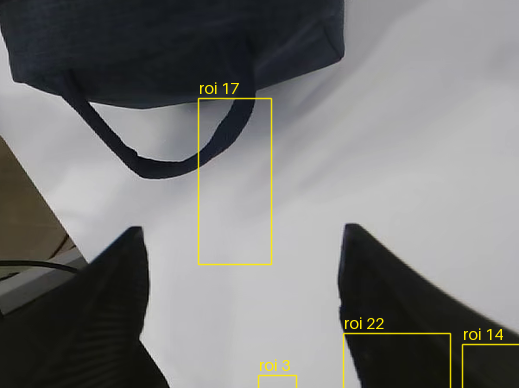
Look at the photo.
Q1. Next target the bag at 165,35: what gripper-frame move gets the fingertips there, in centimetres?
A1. Left 4.2 cm, up 3.9 cm, forward 17.0 cm.

